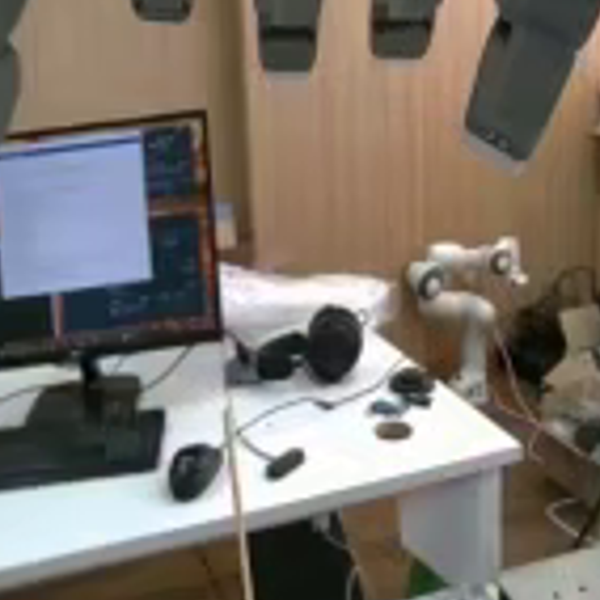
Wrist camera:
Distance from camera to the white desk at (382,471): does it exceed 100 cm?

no

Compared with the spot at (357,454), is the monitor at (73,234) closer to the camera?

no

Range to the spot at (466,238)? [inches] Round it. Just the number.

114

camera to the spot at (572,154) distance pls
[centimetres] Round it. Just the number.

304

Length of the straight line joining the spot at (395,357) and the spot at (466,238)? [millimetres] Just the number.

1857

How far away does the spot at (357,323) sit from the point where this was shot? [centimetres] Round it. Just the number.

109

